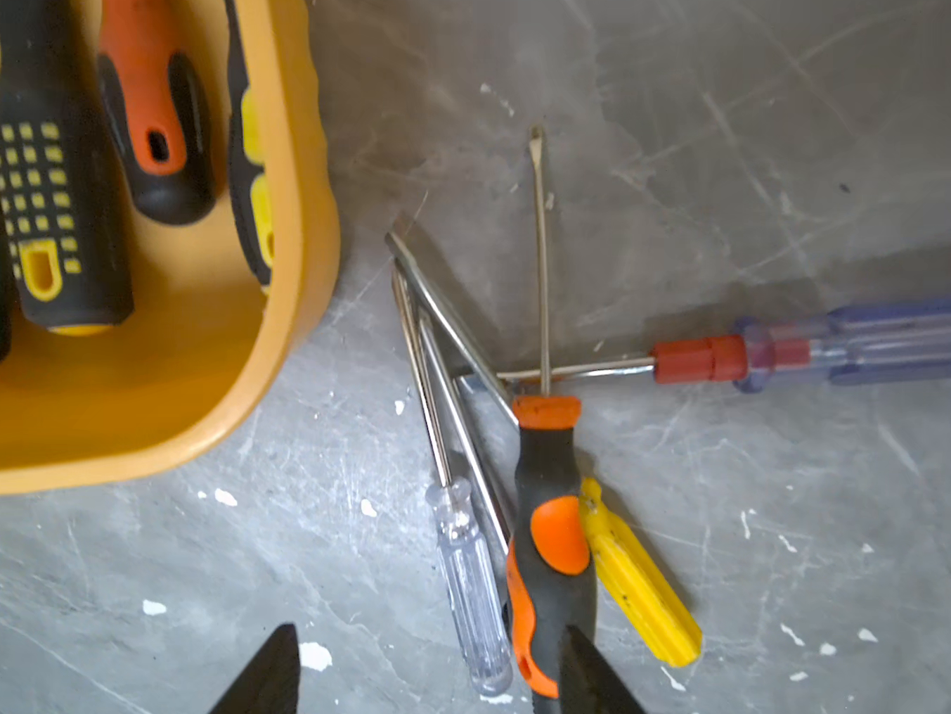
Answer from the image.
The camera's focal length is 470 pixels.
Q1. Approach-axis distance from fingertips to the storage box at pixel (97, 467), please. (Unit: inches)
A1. 0.8 inches

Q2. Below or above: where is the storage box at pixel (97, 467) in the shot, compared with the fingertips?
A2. Above

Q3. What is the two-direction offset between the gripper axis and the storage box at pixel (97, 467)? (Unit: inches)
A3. Left 2.7 inches / up 1.0 inches

